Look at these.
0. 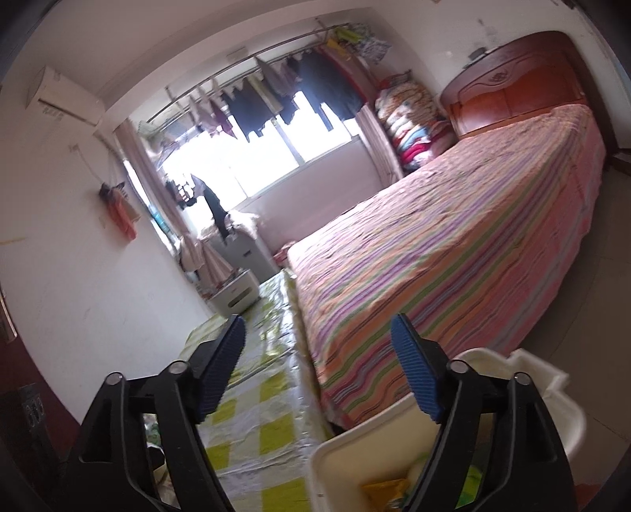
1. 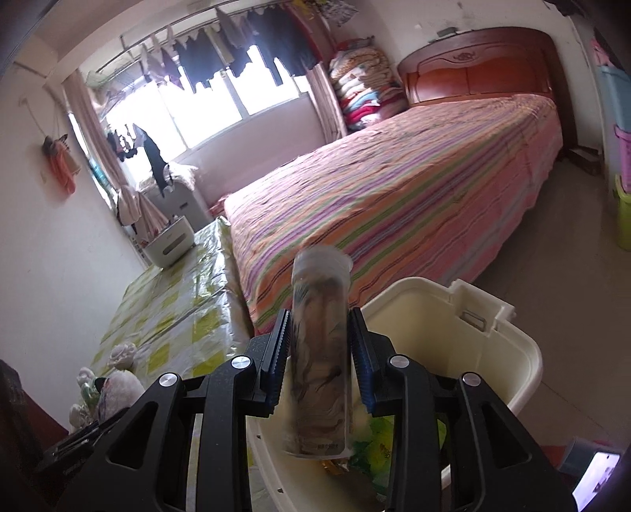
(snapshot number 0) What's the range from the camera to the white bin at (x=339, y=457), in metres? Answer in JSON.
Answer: {"result_m": 0.178}
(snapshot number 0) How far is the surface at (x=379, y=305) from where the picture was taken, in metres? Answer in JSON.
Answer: {"result_m": 0.392}
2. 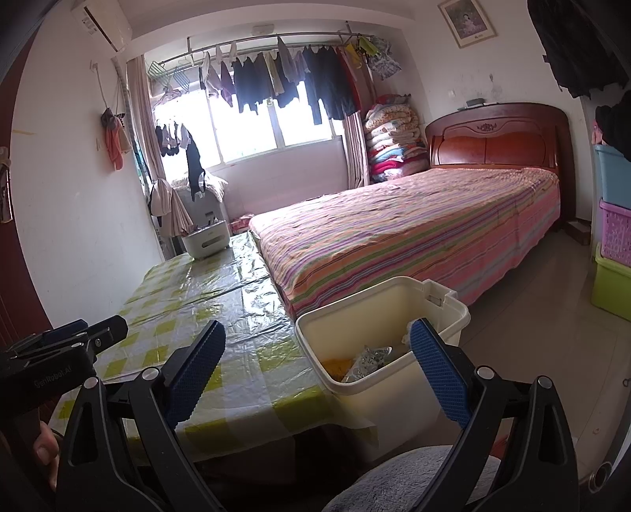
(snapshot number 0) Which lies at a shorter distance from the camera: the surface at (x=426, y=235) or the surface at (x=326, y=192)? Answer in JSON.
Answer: {"result": "surface at (x=426, y=235)"}
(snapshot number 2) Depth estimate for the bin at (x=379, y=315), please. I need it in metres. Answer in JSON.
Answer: {"result_m": 0.390}
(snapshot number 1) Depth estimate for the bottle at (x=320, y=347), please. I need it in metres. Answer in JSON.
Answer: {"result_m": 0.097}
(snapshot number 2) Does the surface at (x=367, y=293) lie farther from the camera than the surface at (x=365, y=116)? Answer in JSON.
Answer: {"result": false}
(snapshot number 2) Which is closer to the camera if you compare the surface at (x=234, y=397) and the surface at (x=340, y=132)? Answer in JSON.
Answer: {"result": "surface at (x=234, y=397)"}
